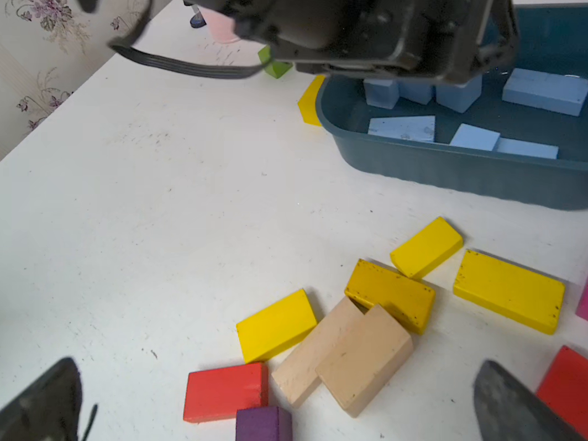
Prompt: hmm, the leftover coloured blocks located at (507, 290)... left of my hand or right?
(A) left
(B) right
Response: B

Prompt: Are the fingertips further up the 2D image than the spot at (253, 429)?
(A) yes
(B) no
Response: A

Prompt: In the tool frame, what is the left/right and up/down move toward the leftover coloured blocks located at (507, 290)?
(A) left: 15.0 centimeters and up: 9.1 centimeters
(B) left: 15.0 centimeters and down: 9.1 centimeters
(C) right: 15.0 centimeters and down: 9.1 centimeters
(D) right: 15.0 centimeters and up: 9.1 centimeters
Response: C

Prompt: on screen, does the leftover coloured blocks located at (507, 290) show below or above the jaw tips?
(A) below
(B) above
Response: B

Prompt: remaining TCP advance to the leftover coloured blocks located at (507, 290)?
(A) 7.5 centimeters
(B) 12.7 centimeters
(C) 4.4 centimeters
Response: B

